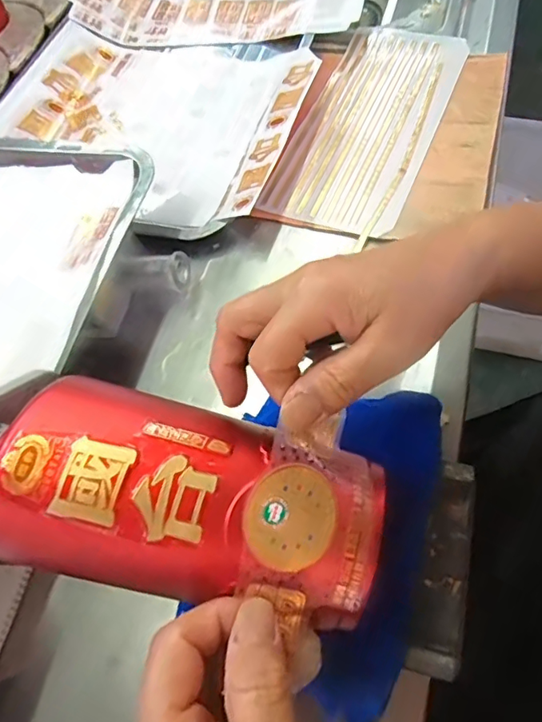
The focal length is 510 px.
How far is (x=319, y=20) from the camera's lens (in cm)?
48.4

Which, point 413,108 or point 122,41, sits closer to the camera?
point 413,108

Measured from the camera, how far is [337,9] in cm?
47.4

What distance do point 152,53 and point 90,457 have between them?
49.4cm

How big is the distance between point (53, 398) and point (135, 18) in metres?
0.518

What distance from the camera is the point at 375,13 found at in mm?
682

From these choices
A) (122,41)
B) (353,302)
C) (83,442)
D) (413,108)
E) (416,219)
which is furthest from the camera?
(122,41)

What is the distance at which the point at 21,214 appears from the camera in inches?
17.03

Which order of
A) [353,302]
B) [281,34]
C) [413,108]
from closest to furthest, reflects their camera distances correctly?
[353,302]
[413,108]
[281,34]

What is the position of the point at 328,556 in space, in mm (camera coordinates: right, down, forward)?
(26, 80, 224)

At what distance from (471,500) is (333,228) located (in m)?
0.231

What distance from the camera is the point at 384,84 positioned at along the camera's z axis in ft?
1.496

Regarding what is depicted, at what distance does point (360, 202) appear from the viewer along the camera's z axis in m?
0.410

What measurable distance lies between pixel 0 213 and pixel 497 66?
456 millimetres

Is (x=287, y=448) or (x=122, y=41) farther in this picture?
(x=122, y=41)

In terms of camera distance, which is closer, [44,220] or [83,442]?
[83,442]

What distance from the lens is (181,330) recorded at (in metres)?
0.414

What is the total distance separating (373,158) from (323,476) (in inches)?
11.90

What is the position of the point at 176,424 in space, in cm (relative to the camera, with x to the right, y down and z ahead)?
(-4.1, 2.7, 24.7)

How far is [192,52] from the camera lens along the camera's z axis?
53.8 cm

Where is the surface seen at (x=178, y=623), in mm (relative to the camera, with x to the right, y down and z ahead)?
(-33, 98, 217)

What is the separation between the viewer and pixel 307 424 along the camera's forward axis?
0.741 feet

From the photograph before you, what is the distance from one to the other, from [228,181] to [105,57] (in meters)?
0.251
